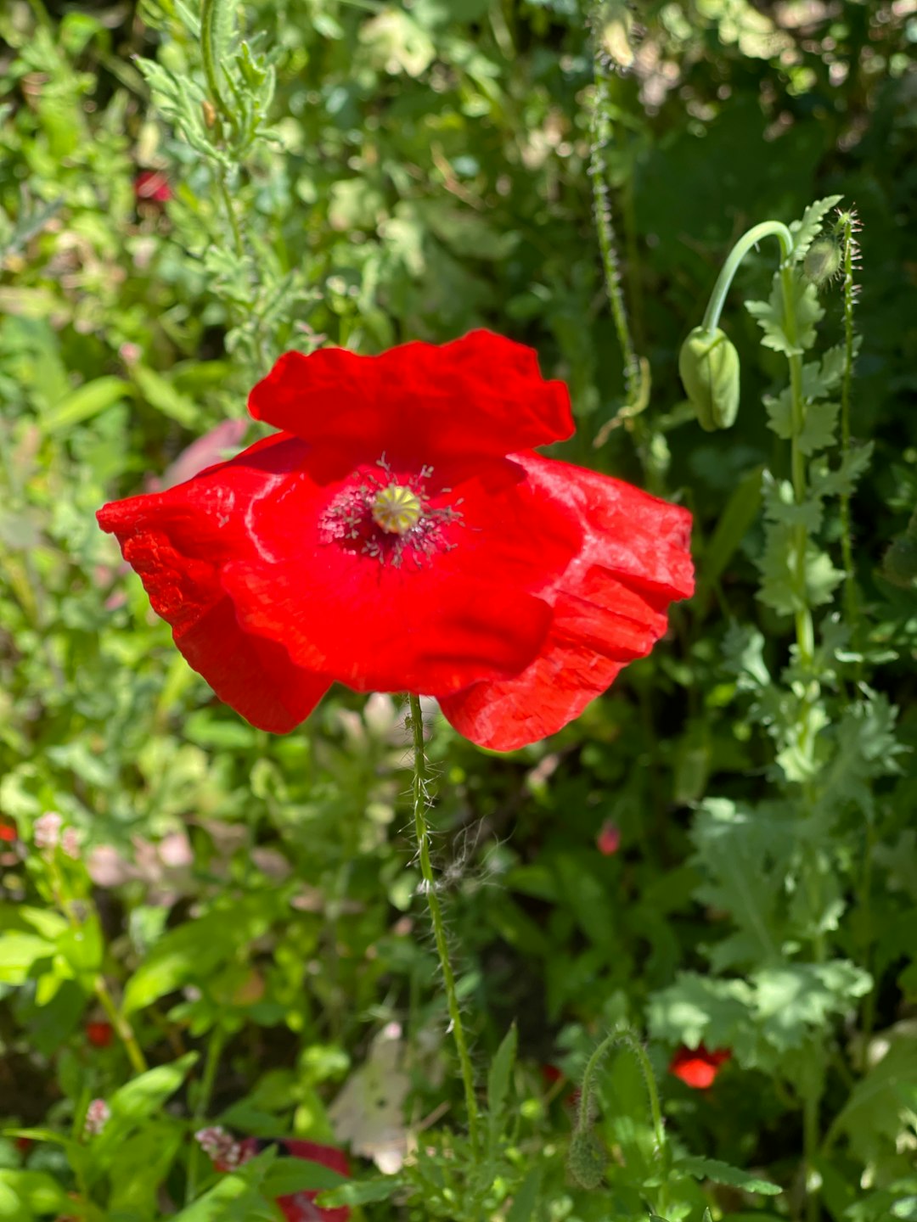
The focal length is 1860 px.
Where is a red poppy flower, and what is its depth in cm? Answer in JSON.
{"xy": [411, 546], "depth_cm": 26.7}
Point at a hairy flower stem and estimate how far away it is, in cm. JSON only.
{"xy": [438, 919], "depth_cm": 26.8}
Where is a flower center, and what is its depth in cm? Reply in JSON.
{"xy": [389, 517], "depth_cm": 26.6}
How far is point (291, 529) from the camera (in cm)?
26.6
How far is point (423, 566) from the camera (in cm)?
26.4
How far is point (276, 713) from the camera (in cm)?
25.6
